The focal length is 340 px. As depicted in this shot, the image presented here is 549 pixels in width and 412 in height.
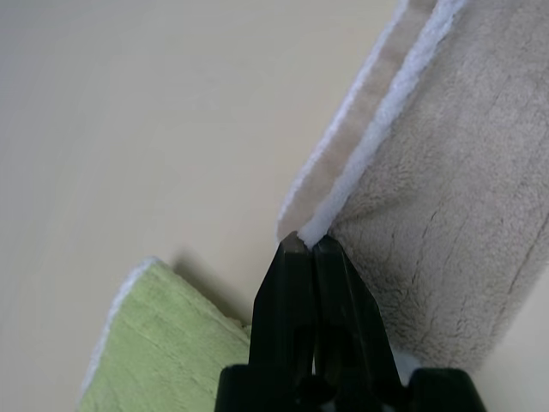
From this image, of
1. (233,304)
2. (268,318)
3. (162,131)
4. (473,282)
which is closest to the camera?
(268,318)

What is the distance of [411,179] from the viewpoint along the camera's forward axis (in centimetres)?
14.0

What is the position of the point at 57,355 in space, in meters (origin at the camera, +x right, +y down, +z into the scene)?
(-0.179, 0.121, 0.275)

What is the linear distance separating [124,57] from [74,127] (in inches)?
3.62

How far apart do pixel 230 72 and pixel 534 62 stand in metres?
0.199

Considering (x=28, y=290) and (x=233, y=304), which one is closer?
(x=233, y=304)

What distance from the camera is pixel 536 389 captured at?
5.35 inches

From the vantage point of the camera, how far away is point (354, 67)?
21.4 cm

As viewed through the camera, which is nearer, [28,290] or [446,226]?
[446,226]

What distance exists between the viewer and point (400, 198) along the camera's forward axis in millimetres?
140

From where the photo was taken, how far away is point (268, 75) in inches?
9.73

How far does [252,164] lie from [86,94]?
25.1 centimetres

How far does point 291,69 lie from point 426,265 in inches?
6.56

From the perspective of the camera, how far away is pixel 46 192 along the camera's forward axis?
0.351m

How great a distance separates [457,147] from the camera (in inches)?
5.42

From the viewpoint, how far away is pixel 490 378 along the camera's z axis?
14.3cm

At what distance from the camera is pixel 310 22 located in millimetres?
242

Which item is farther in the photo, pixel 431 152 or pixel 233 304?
pixel 233 304

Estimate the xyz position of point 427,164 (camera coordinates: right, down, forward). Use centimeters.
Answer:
(6.3, -1.8, 13.9)

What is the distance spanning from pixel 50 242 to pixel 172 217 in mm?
159

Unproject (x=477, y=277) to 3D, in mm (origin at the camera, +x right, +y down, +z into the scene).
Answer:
(78, 27, 129)

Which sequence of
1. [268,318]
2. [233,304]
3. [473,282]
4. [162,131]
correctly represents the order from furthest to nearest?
1. [162,131]
2. [233,304]
3. [473,282]
4. [268,318]
